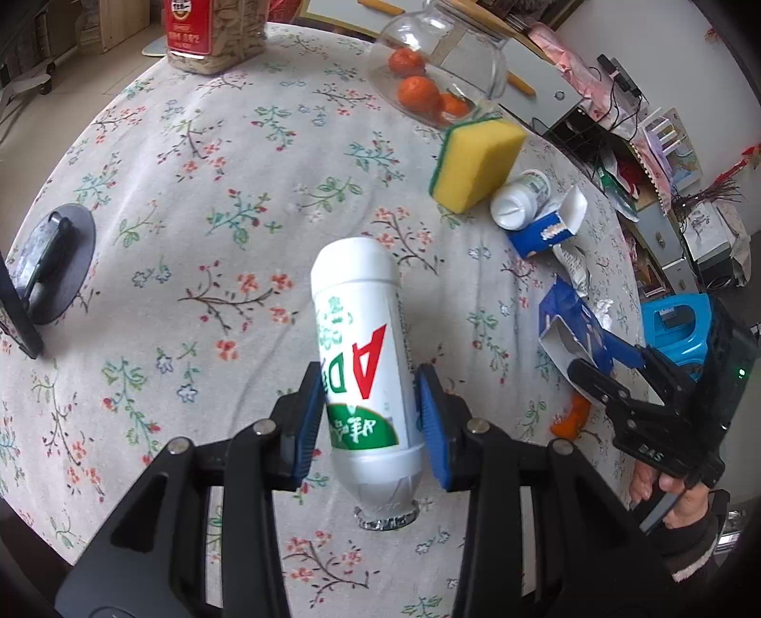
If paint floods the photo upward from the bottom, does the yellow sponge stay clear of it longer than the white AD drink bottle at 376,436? Yes.
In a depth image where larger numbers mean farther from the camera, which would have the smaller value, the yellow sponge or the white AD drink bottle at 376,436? The white AD drink bottle.
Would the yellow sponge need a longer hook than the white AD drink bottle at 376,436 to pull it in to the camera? Yes.
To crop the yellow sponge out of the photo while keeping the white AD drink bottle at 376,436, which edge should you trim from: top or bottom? Top.
